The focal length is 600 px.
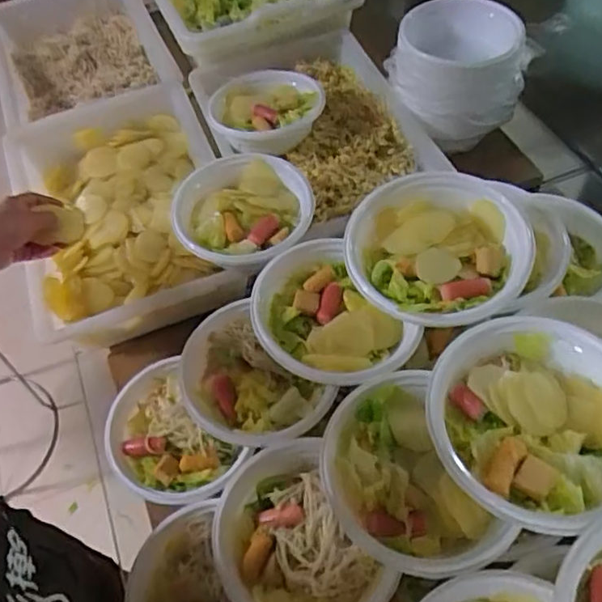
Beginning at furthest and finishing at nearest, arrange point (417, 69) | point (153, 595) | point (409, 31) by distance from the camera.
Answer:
1. point (409, 31)
2. point (417, 69)
3. point (153, 595)

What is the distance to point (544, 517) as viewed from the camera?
0.432m

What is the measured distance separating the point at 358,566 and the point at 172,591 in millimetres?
184

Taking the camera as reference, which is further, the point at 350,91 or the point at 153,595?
the point at 350,91

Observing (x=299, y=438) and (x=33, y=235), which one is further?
(x=33, y=235)

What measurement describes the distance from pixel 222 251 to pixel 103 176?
38.6 centimetres

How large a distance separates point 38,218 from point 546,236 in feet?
1.930

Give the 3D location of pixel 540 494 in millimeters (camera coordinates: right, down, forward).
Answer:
(177, 143, 452)

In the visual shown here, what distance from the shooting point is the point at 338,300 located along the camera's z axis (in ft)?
2.130

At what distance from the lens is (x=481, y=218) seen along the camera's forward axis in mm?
620

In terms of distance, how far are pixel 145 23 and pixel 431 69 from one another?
0.627 m

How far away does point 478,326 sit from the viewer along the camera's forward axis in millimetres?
522

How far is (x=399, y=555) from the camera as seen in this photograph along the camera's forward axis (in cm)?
47.8

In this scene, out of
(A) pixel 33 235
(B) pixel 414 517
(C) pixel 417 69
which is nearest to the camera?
(B) pixel 414 517

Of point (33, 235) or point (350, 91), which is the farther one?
point (350, 91)

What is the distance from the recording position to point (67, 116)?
112.6cm

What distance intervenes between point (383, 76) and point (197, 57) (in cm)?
37.1

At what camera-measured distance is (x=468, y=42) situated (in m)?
1.105

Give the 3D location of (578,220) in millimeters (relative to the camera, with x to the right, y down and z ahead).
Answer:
(346, -101, 756)

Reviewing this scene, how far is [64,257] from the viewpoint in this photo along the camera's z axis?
84.3cm

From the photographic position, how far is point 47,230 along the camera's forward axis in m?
0.732

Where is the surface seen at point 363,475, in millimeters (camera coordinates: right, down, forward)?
(53, 148, 515)

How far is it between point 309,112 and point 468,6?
15.47 inches
